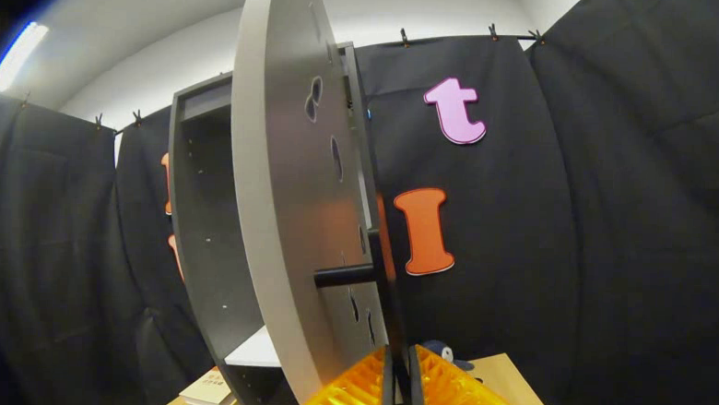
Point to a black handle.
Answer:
[348,276]

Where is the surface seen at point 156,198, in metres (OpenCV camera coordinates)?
(-0.842, -0.035, 1.040)

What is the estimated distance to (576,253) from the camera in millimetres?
803

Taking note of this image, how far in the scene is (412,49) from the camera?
989 millimetres

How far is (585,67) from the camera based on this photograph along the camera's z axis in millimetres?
732

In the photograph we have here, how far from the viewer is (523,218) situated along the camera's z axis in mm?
851

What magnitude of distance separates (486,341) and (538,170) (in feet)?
2.219

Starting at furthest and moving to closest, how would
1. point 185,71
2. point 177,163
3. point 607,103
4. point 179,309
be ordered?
point 185,71 → point 179,309 → point 607,103 → point 177,163

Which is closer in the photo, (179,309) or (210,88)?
(210,88)

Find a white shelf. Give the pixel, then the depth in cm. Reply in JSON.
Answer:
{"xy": [258, 350], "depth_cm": 49.5}

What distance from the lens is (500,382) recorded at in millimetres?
590

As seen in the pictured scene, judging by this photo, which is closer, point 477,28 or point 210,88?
point 210,88

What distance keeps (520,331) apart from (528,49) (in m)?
1.241

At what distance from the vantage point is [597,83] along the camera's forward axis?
702 mm

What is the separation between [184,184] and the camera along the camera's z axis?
0.525 m

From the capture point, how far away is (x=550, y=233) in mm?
828

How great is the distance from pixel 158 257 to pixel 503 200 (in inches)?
51.15

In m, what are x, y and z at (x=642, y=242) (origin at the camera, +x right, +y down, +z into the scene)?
(0.848, 0.120, 0.604)

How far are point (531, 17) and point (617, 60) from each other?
2.333ft

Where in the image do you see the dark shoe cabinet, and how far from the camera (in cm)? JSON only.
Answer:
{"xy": [200, 231], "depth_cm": 54.5}
